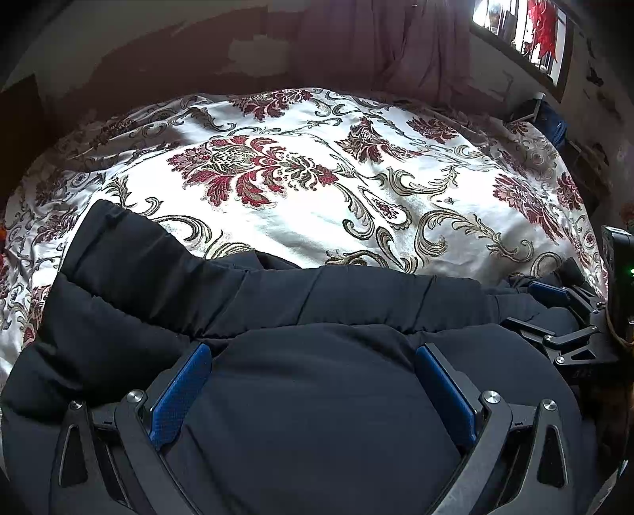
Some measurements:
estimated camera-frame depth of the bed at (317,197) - 218 mm
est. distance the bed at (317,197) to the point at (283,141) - 122 mm
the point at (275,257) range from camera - 160 mm
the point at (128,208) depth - 166 mm
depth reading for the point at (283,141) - 278 mm
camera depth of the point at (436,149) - 427 mm
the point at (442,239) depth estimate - 238 mm
